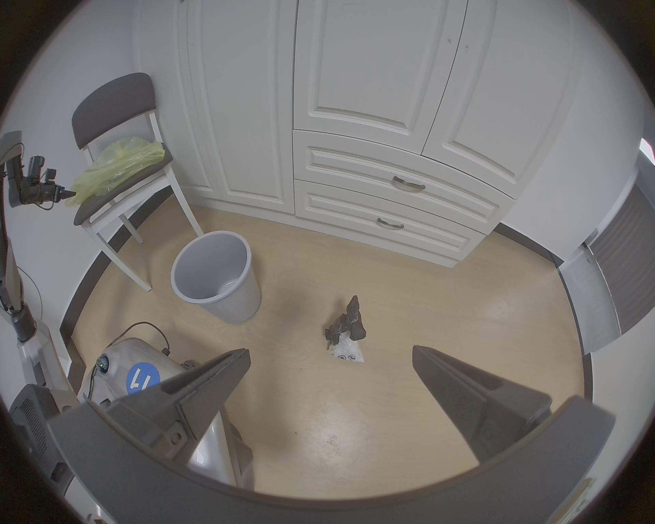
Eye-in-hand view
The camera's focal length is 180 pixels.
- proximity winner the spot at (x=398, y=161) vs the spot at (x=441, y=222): The spot at (x=398, y=161).
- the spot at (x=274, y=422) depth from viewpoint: 39 cm.
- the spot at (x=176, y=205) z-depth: 87 cm.
